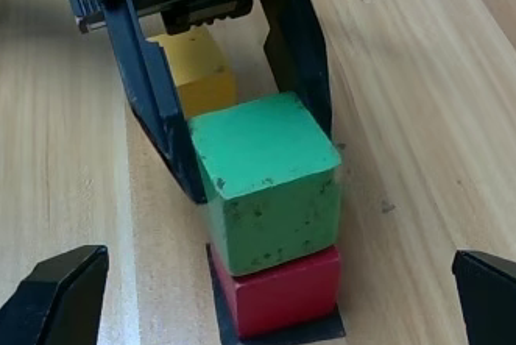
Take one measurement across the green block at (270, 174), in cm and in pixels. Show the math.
Real size ≈ 5.7 cm
Endpoints: (256, 99), (288, 261)
Size in pixels = sqrt((288 - 256)^2 + (261 - 99)^2) = 165 px
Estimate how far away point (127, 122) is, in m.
0.323
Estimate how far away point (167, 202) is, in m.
0.288
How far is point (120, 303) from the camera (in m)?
0.255
